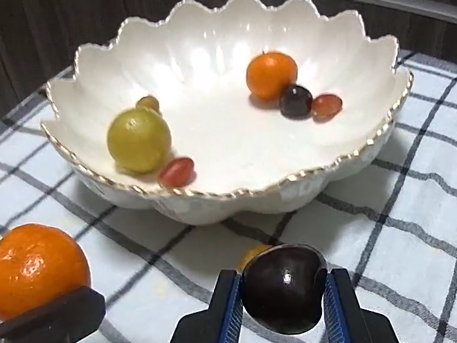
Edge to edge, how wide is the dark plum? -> 2.4 cm
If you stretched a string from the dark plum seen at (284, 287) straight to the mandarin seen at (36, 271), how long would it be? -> 8.5 cm
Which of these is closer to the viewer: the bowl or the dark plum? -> The dark plum
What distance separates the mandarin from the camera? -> 11.4 cm
